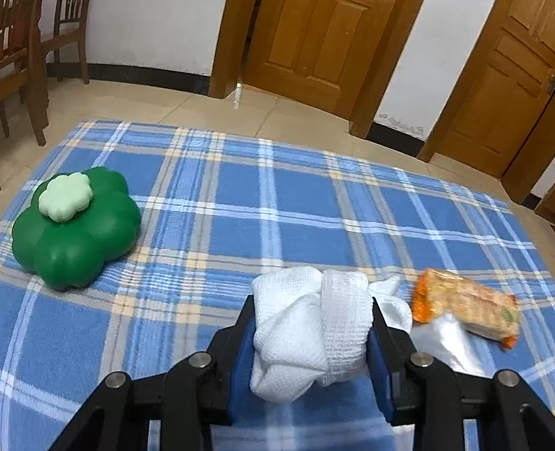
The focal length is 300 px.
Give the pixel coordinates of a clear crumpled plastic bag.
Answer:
(444,338)

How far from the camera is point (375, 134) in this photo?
1.625 meters

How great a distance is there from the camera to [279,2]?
145.2 cm

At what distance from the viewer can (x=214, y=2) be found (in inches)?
49.43

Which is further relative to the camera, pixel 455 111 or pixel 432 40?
pixel 455 111

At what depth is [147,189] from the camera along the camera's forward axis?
0.701ft

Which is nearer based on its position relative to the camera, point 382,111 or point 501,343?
point 501,343

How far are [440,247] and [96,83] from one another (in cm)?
222.4

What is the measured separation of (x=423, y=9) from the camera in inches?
41.77

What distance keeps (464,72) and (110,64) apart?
2.227 metres

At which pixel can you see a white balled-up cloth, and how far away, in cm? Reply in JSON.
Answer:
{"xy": [314, 334], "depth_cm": 9.4}

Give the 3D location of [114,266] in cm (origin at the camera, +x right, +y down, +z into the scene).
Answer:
(-10.1, 2.5, 16.1)

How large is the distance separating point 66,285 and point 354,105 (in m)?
1.864

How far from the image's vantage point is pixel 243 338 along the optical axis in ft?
0.284

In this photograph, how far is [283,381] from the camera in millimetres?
88

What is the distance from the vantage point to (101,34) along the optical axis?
140.6 centimetres

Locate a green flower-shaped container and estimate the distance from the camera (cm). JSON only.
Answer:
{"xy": [77, 233], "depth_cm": 14.1}

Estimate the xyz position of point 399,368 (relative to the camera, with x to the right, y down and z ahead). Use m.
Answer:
(0.032, 0.039, 0.068)

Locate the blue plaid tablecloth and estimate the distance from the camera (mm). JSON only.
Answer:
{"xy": [223, 209], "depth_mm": 216}

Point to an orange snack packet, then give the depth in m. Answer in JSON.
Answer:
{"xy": [468, 310], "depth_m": 0.163}

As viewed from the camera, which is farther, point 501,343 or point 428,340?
point 501,343

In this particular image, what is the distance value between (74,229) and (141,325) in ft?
0.220
